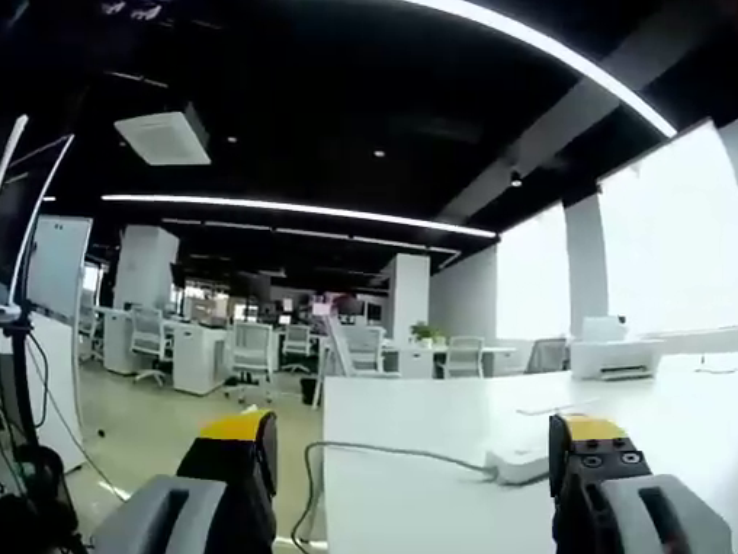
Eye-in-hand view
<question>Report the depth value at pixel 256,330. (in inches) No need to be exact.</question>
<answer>Approx. 125 inches.</answer>
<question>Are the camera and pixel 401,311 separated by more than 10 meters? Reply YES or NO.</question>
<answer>NO.</answer>
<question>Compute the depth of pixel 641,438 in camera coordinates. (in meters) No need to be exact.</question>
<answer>Approx. 0.30 meters.</answer>
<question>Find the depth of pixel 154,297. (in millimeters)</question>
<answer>Approx. 5095 millimeters.</answer>
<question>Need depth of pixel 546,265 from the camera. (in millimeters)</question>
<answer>Approx. 3622 millimeters.</answer>
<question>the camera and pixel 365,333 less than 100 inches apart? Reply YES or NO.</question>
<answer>NO.</answer>
